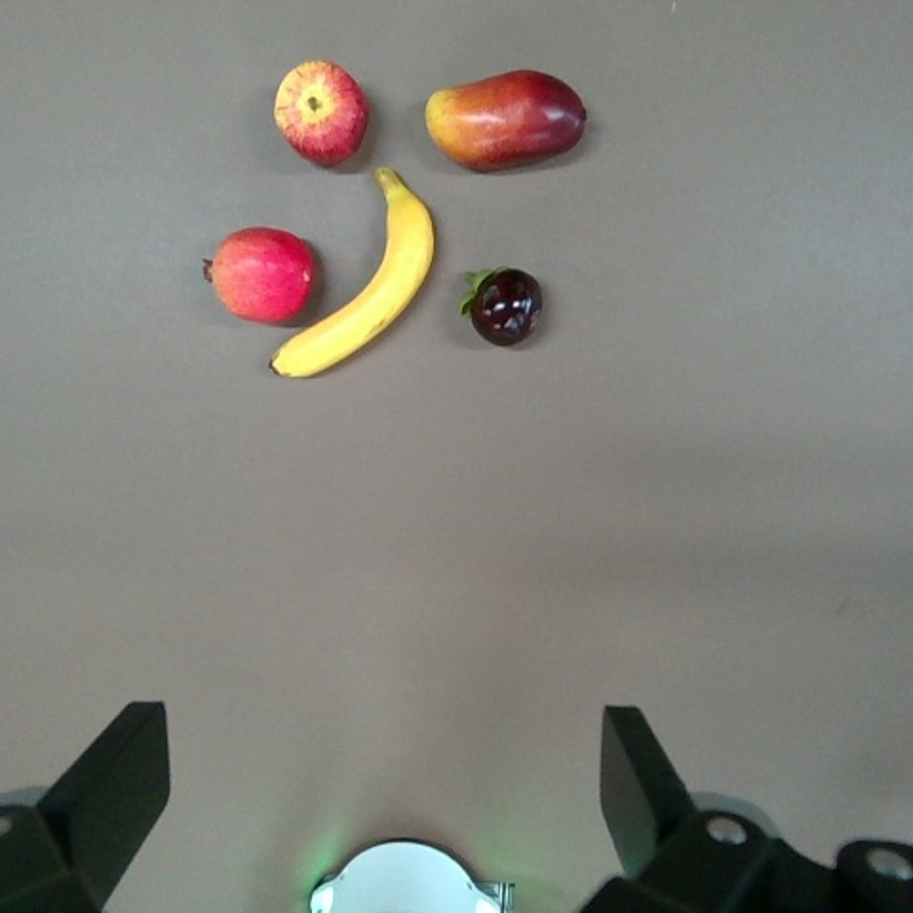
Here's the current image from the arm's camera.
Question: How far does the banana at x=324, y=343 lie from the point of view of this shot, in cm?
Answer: 60.9 centimetres or so.

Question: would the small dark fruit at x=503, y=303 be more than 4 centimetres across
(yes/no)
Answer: Yes

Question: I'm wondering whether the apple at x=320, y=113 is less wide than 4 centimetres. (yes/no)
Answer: No

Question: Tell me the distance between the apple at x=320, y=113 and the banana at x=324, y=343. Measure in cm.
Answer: Around 17.4 centimetres, point to point.

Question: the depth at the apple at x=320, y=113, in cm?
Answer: It's 54.9 centimetres away.

